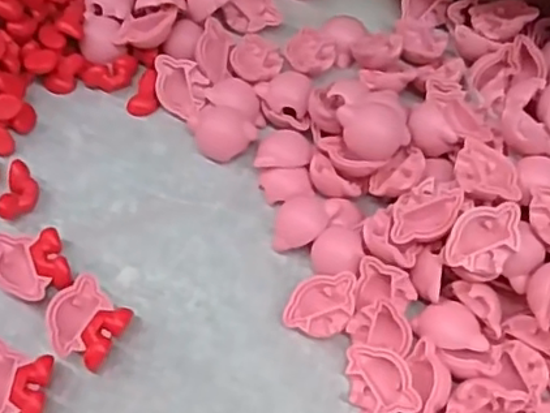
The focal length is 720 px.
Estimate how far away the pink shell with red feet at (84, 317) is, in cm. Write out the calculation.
Edges: (104, 291), (59, 356)
Actual size ≈ 3.6 cm
Size in the image = √((104 − 59)² + (356 − 291)²) = 79 px
Depth = focal length × actual size ÷ size in the image = 720 × 3.6 ÷ 79 = 32.8 cm
